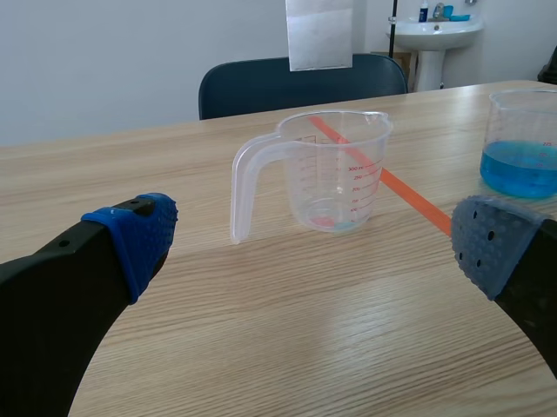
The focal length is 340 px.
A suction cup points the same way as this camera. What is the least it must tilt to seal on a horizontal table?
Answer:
approximately 59 deg
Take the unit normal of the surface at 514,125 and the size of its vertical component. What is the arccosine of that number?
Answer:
approximately 89 deg
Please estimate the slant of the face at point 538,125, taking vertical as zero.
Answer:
approximately 9 deg
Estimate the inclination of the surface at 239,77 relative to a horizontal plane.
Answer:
approximately 56 deg
